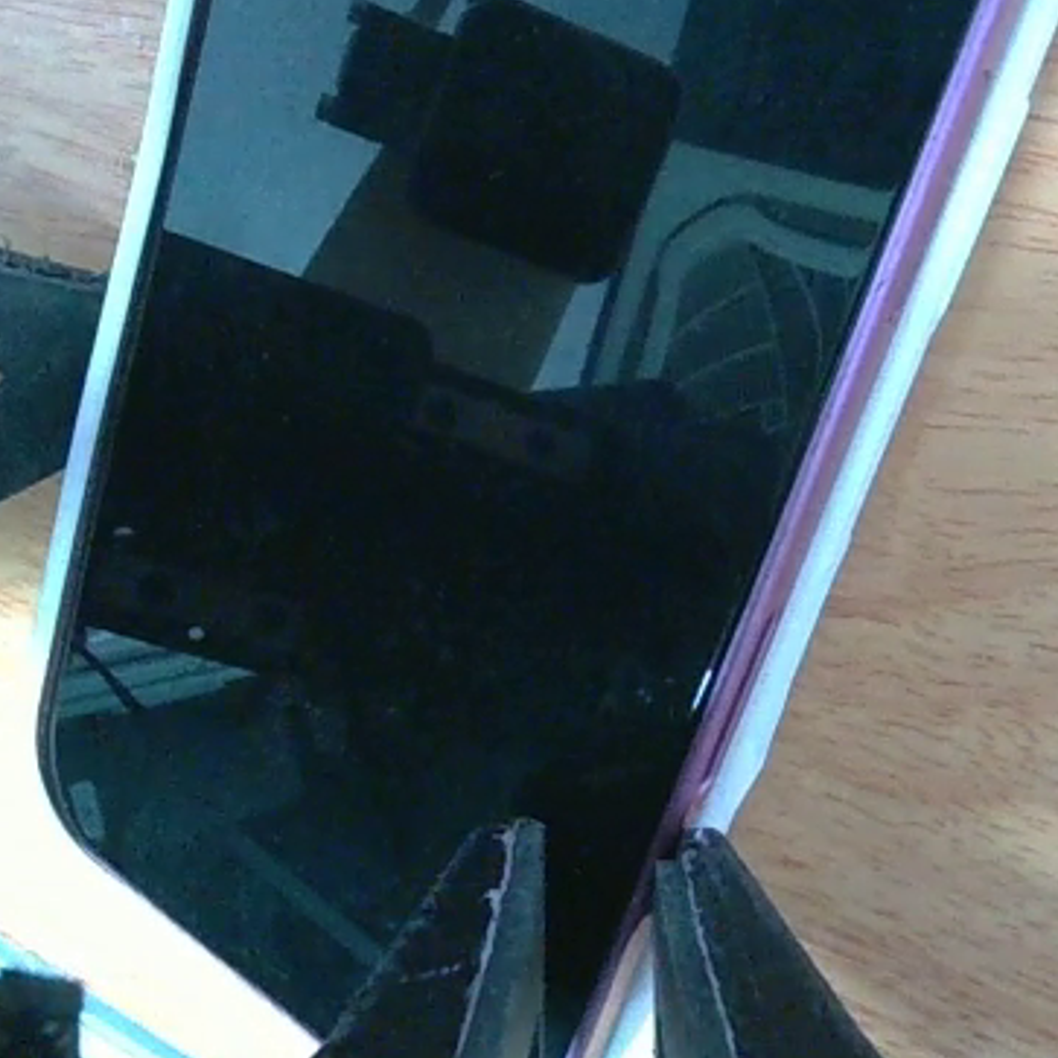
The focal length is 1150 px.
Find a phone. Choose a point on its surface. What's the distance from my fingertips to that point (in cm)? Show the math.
Where the fingertips would meet: at (596, 888), depth ≈ 9.5 cm
Phone: at (581, 126), depth ≈ 9.2 cm
Forward = object depth − fingertip depth = 9.2 − 9.5 = -0.3 cm
Right of the fingertips ≈ -0.1 cm
Down from the fingertips ≈ -6.2 cm
Distance = √(forward² + right² + down²) = √((-0.3)² + (-0.1)² + (-6.2)²) = 6.2 cm
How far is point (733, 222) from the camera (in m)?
0.088
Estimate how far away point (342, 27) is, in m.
0.099
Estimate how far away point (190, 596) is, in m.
0.112
